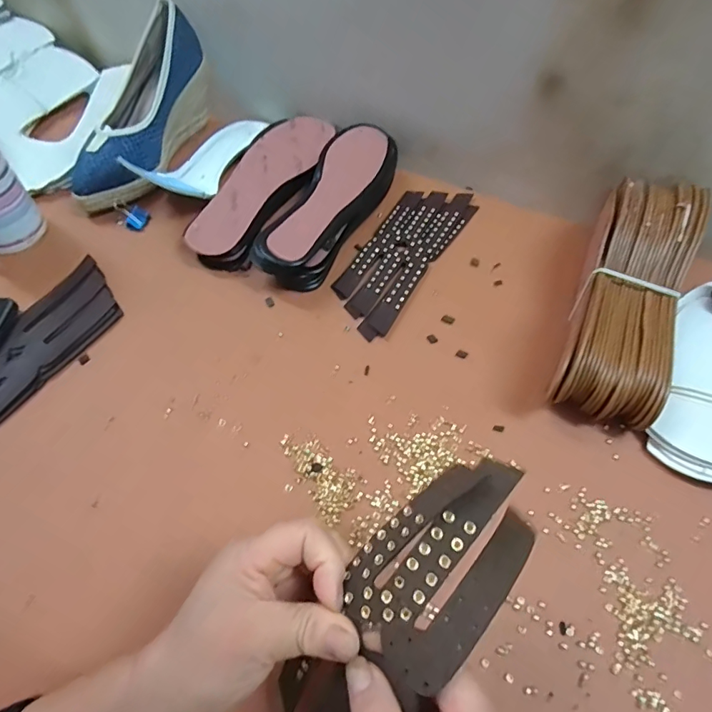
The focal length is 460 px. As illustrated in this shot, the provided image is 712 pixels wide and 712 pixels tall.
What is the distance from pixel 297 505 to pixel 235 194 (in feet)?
1.075

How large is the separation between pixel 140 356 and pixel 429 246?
0.301 metres

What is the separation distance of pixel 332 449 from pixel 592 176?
1.303ft

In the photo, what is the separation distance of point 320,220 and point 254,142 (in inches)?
6.90

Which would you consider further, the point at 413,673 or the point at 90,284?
the point at 90,284

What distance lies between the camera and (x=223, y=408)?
1.277 feet

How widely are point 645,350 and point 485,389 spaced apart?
12.7 centimetres

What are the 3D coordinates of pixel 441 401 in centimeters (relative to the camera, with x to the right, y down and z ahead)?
(7.4, 3.9, 39.8)

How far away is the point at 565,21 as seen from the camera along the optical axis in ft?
1.310

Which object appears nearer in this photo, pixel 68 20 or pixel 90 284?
pixel 90 284

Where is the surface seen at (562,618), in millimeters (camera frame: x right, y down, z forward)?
(139, 176, 310)

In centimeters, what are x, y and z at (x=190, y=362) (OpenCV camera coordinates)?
(-14.8, 0.5, 41.4)

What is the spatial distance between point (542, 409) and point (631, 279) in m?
0.135

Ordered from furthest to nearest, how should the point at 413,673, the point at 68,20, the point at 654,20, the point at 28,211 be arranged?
the point at 68,20, the point at 28,211, the point at 654,20, the point at 413,673

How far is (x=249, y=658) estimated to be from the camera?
208 mm

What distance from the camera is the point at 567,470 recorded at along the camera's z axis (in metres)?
0.366

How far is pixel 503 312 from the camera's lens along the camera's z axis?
451mm

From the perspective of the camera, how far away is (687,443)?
0.365 m

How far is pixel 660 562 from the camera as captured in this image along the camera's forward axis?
33.0 cm

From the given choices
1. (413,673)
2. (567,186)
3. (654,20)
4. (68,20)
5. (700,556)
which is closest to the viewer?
(413,673)

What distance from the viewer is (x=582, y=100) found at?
1.445ft

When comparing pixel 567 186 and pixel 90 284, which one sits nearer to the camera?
pixel 90 284

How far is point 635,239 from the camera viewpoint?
407 millimetres
